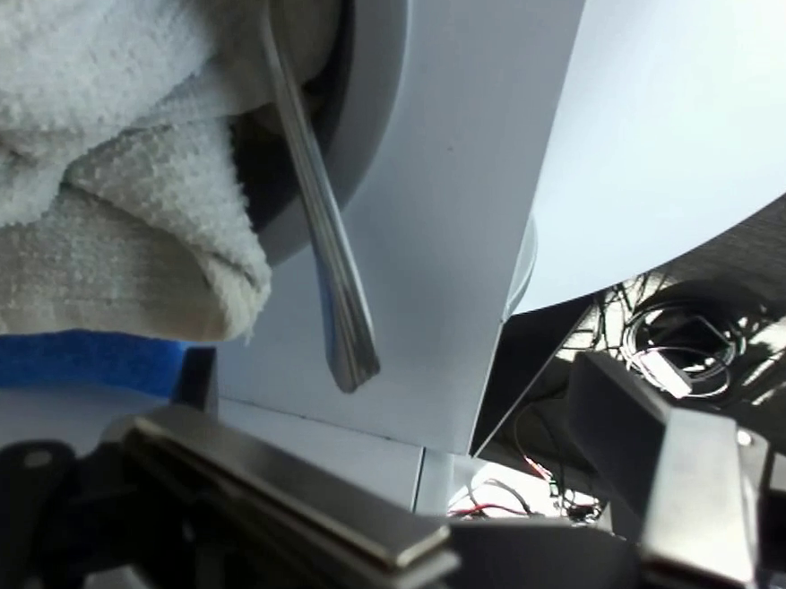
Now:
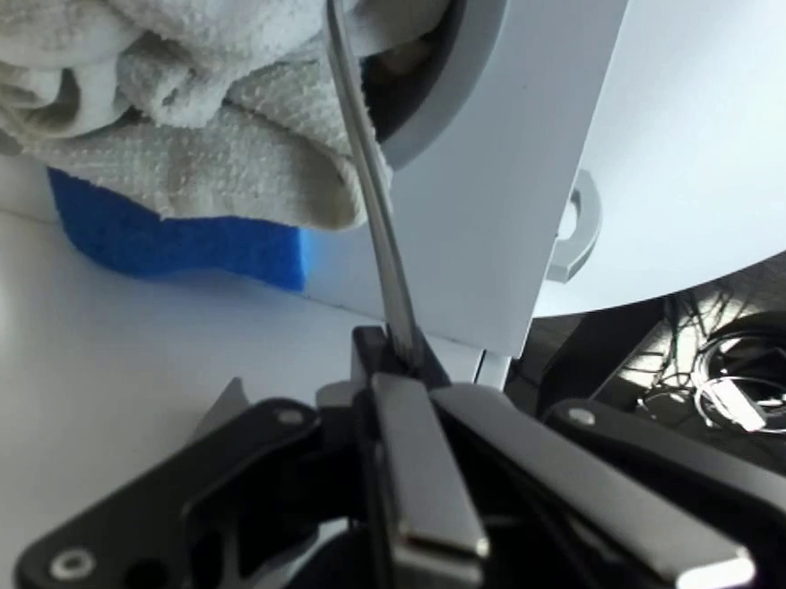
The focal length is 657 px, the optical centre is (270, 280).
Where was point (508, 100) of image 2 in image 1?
[421, 166]
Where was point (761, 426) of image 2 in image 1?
[687, 392]
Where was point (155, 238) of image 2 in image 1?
[1, 349]
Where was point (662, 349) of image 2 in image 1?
[592, 325]
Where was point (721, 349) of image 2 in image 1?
[646, 321]
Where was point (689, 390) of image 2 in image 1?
[620, 362]
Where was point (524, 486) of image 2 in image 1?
on the gripper
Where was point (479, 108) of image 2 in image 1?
[387, 176]
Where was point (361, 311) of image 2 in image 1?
[274, 407]
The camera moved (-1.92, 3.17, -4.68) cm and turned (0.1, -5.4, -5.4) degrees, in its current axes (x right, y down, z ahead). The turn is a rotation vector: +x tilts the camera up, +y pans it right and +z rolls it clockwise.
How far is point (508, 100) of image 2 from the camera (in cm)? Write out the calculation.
In image 1: (421, 166)
Lens distortion: small
Without the rotation = (421, 166) rotated by (-0.1, 5.4, 5.4) degrees = (498, 182)
Shift in y = 182 − 100 = 82 px
Pixels from centre = 182 − 280 = -98 px
Depth = (focal length × move down − pixels from centre × move ahead) ÷ shift = (657 × 3.17 − (-98) × (-4.68)) ÷ 82 = (2082.69 − 458.64) ÷ 82 = 1624.05 ÷ 82 = 19.8 cm
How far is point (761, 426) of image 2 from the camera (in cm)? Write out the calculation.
In image 1: (687, 392)
Lens distortion: small
Without the rotation = (687, 392) rotated by (-0.1, 5.4, 5.4) degrees = (766, 445)
Shift in y = 445 − 426 = 19 px
Pixels from centre = 445 − 280 = 165 px
Depth = (focal length × move down − pixels from centre × move ahead) ÷ shift = (657 × 3.17 − 165 × (-4.68)) ÷ 19 = (2082.69 − (-772.2)) ÷ 19 = 2854.89 ÷ 19 = 150.3 cm
